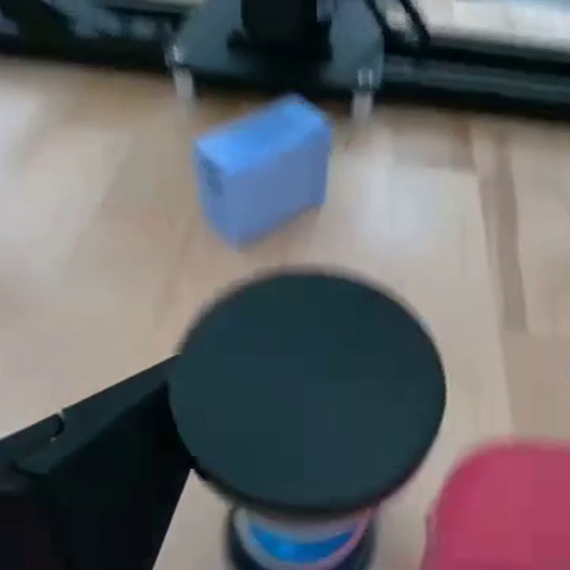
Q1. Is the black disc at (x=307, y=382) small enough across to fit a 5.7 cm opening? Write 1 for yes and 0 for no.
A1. 1

